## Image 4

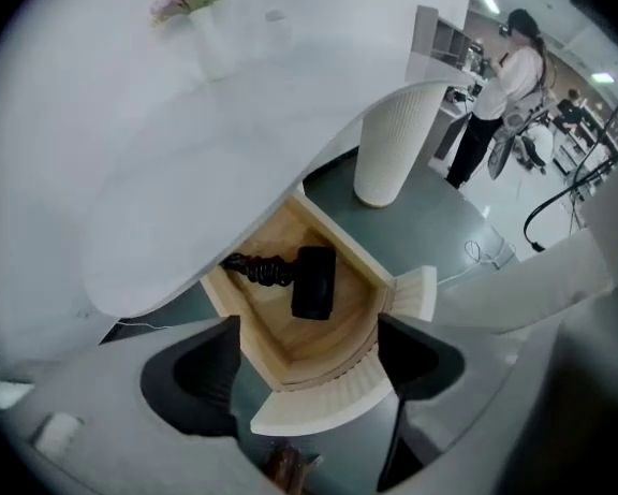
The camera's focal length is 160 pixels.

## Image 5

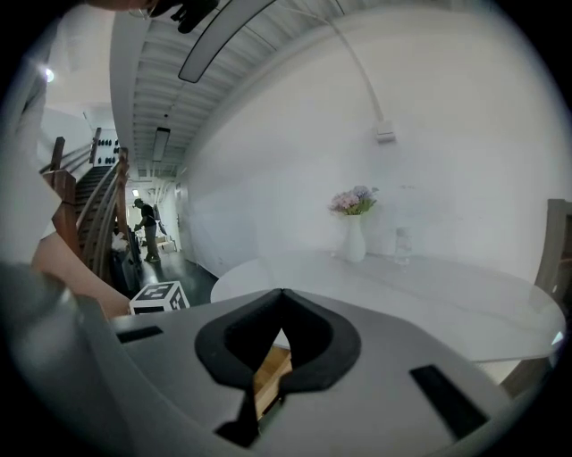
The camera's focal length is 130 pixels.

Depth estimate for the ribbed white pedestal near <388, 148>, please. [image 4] 56.5 cm
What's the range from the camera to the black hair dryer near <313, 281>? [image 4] 25.7 cm
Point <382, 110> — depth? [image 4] 43.4 cm
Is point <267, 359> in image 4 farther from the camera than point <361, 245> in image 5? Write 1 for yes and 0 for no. 0
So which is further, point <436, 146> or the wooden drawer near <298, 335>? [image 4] Point <436, 146>
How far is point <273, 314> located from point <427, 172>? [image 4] 135.7 cm
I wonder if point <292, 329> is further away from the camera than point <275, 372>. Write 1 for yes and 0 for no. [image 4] 1
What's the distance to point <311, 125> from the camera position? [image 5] 70.3 cm
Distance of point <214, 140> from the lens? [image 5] 150.8 cm
